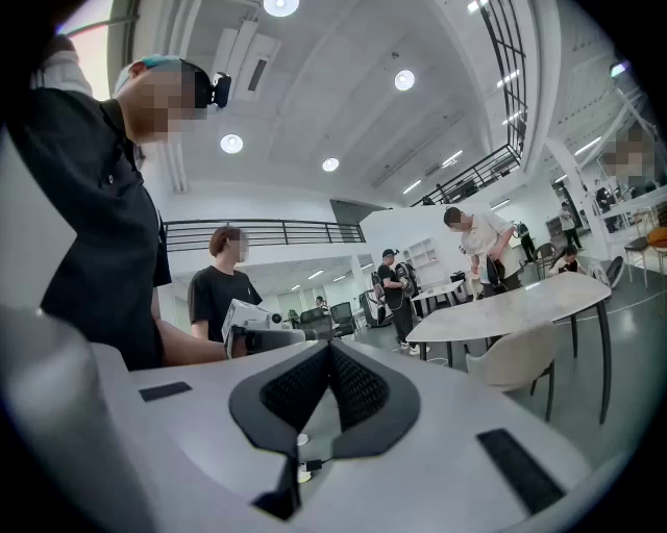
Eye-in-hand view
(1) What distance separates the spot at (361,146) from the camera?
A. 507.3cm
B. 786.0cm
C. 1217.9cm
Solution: A
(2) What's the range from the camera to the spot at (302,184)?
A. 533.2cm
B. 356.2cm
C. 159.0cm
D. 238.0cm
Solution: A
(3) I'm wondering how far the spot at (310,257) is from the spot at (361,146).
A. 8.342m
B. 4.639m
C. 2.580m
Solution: B
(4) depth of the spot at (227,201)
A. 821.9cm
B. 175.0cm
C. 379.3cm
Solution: C
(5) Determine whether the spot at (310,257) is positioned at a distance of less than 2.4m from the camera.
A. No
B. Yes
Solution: A
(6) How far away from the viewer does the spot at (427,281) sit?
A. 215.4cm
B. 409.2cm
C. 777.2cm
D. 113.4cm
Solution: B
